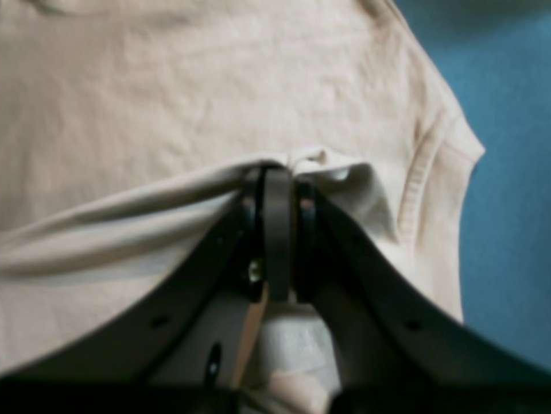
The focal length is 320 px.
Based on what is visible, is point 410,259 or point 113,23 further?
point 113,23

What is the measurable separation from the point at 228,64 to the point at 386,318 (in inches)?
6.58

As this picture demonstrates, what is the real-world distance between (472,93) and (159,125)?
0.167 meters

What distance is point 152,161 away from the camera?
177 mm

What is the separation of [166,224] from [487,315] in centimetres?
14.6

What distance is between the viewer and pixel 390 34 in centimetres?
16.5

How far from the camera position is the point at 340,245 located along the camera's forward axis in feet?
0.258

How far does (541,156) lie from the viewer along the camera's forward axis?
0.143 meters

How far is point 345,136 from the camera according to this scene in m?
0.160

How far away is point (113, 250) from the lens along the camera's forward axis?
0.146m

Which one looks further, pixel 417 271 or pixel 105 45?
pixel 105 45

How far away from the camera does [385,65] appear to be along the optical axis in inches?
6.44

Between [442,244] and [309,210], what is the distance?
84mm

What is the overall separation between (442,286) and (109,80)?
21.4 cm

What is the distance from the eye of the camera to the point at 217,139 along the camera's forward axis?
173 millimetres

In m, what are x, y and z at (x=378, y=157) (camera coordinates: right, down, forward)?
(0.051, -0.024, 0.155)

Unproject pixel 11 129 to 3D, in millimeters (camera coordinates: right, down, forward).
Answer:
(-160, -47, 195)

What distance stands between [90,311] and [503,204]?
0.647 ft

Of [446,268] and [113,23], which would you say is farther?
[113,23]

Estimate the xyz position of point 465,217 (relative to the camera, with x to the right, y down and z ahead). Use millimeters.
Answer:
(89, 5, 143)

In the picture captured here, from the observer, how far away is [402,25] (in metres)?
0.164
